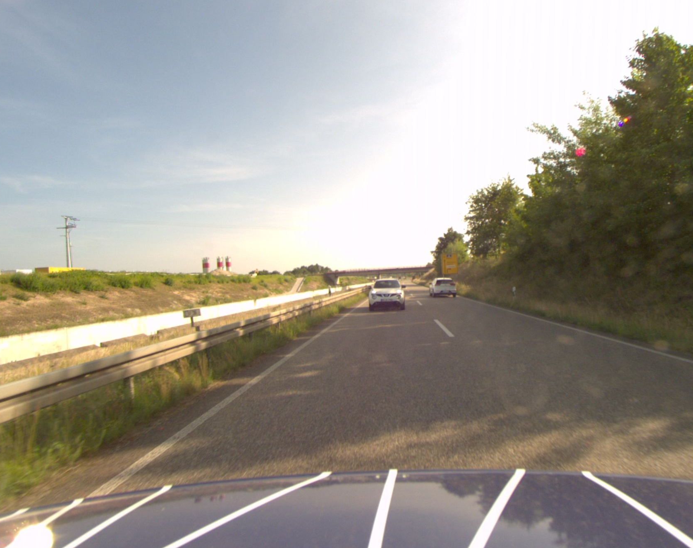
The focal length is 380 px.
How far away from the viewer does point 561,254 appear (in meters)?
20.6

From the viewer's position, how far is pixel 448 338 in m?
9.81

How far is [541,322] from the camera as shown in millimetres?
12189

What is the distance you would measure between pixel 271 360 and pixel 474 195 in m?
48.9

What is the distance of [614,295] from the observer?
14547 millimetres

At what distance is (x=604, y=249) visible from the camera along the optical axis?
1570 centimetres

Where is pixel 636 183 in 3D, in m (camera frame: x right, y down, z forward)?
(11.47, -3.54, 13.46)

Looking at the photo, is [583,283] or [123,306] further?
[123,306]

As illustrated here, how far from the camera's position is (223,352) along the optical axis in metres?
7.14

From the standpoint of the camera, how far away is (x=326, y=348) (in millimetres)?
9335

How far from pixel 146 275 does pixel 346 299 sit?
65.9 meters

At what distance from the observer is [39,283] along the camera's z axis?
56.5m

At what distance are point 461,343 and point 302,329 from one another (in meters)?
5.10

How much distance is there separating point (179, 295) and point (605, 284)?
7850cm

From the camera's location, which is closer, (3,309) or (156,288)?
(3,309)

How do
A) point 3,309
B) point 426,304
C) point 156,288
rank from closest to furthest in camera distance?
point 426,304 → point 3,309 → point 156,288

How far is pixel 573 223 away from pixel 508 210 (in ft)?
89.8

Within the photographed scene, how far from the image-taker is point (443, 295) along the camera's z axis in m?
26.4

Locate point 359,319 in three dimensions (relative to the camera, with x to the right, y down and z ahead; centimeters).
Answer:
(70, 190, 1566)

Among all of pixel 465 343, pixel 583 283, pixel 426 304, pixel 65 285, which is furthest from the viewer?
pixel 65 285

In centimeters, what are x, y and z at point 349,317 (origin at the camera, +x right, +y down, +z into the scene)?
(28, 192, 1671)

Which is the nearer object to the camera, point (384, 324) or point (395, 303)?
point (384, 324)

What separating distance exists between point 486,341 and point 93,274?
7553cm
